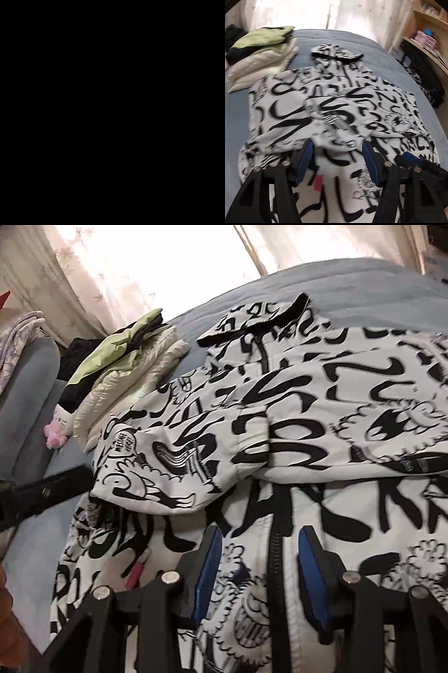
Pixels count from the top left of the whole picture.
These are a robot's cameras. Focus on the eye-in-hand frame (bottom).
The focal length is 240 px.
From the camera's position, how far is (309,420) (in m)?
0.25

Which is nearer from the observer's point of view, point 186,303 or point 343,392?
point 343,392

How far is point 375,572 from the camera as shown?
0.384ft

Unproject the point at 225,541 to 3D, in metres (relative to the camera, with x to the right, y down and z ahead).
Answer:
(0.000, 0.078, 0.192)

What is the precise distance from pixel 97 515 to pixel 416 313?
66.5cm

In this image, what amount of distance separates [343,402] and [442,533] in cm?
17.9

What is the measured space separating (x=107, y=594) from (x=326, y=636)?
12.3cm

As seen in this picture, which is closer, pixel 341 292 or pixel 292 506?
pixel 292 506

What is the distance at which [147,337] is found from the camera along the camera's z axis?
53.0 centimetres

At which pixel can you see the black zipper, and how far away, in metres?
(279, 552), 0.158 metres

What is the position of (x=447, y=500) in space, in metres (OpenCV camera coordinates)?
(0.170, 0.037, 0.121)

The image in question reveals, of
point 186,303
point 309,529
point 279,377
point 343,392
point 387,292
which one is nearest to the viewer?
point 309,529

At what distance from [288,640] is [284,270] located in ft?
4.37

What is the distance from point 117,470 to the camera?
9.04 inches

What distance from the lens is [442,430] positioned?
0.506 ft

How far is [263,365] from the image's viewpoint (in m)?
0.38

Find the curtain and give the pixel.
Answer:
(135, 253)

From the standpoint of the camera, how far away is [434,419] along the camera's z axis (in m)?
0.17

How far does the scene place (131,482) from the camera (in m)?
0.23
